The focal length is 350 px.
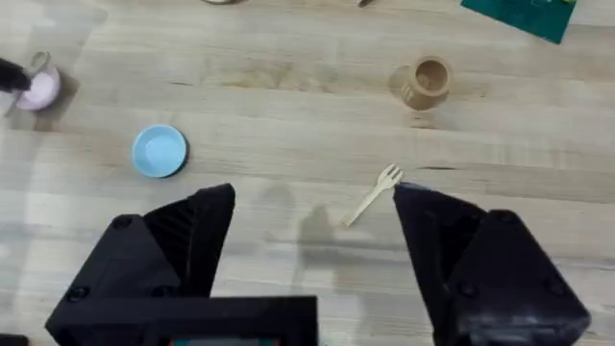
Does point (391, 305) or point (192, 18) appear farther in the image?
point (192, 18)

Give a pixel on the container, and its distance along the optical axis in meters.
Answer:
[422, 82], 0.505 meters

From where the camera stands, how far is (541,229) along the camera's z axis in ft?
1.62

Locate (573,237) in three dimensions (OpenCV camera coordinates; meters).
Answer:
(0.365, 0.098, 0.490)

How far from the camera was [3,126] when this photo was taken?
53.5 cm

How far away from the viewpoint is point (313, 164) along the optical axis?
1.687ft

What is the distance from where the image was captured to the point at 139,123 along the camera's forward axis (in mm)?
531

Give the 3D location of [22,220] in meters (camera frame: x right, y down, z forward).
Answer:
(-0.422, 0.077, 0.511)

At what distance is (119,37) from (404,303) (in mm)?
587

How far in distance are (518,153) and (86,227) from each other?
2.087 feet

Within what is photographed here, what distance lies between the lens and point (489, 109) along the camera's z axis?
52.2 centimetres

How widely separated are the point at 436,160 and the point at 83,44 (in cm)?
57.5

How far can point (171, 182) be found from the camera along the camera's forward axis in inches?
20.28

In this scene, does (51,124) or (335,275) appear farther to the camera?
(51,124)

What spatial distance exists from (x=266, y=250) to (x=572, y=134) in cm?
47.5

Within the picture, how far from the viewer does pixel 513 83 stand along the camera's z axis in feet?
1.73

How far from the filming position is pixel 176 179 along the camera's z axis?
1.691 feet

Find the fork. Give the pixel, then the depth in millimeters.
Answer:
(374, 193), 502 millimeters

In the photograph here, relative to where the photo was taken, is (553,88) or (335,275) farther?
(553,88)
